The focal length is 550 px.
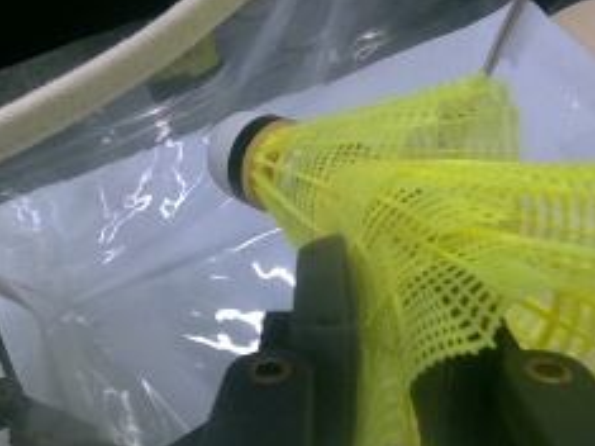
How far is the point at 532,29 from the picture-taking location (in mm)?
398

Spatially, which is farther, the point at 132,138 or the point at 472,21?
the point at 472,21

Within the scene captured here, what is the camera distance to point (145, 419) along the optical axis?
25.1 cm

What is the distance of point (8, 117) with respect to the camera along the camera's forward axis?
0.103m

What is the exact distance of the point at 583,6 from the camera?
43.6cm

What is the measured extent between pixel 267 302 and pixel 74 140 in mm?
168

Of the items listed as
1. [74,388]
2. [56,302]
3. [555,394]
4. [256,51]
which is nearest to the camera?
[555,394]

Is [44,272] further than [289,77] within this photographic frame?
No

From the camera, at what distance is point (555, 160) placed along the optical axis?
331 millimetres

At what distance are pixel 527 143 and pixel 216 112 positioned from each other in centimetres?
19.8

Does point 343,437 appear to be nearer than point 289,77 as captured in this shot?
Yes

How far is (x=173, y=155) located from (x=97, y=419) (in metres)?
0.159

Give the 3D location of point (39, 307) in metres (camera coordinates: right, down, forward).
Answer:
(-0.131, 0.044, 0.285)

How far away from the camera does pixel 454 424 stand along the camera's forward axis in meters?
0.075

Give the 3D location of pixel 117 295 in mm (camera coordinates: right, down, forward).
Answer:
(-93, 38, 290)

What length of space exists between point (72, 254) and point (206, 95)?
13.6 cm

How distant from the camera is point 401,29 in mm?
403

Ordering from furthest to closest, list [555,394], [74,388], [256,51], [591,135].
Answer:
[256,51] > [591,135] > [74,388] > [555,394]

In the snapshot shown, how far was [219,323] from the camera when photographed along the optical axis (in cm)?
28.0

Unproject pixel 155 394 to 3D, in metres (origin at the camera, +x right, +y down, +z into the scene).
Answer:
(-0.066, 0.081, 0.259)

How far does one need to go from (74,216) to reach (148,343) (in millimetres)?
94

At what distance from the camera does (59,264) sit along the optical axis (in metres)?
0.301

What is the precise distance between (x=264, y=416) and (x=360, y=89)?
0.332 metres
